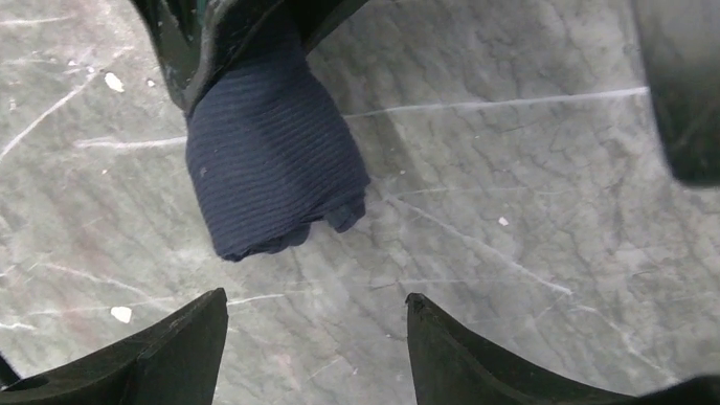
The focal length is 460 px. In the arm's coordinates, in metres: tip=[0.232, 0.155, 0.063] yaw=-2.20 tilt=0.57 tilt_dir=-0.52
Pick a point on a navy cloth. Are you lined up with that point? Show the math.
Navy cloth: at (273, 157)
Where the gripper would land: (329, 251)
Gap right in the picture ≈ -0.012 m
Gap up in the picture ≈ 0.048 m
Picture right, in the arm's axes = (cos(yaw), sin(yaw)) = (cos(-2.20), sin(-2.20)) = (-0.589, -0.808)
Picture up, in the arm's axes = (-sin(yaw), cos(yaw)) = (0.808, -0.589)
Move = gap right × picture right + gap up × picture up = -0.012 × (-0.589, -0.808) + 0.048 × (0.808, -0.589) = (0.046, -0.019) m
Goal = tip + move = (0.232, 0.155) + (0.046, -0.019) = (0.278, 0.136) m
Distance to move = √(0.046² + (-0.019)²) = 0.050 m
Lined up (within 0.02 m)? 0.050 ≥ 0.02, so no
